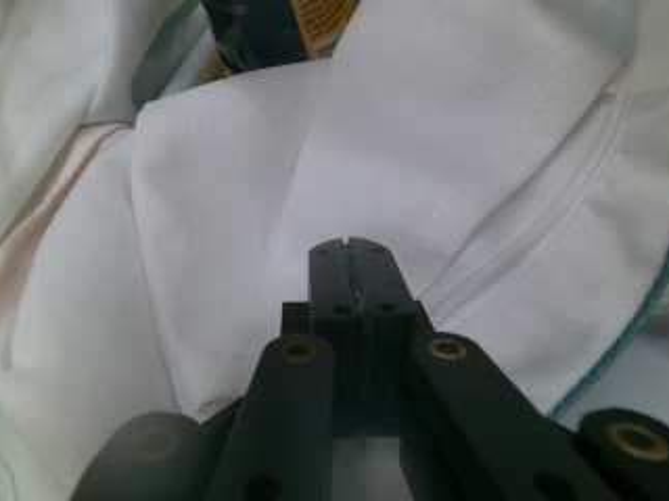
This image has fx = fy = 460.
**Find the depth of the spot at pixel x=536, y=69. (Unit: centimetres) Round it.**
Estimated at 13 cm.

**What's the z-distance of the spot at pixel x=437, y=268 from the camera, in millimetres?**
Maybe 103 mm.

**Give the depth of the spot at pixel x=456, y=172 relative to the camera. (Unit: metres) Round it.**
It's roughly 0.11 m from the lens.

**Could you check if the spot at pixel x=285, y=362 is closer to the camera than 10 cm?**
Yes.

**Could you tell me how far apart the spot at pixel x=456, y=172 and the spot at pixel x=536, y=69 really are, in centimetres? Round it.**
Estimated: 4 cm.

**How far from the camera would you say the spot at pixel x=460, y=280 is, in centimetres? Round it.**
The camera is 10 cm from the spot at pixel x=460, y=280.

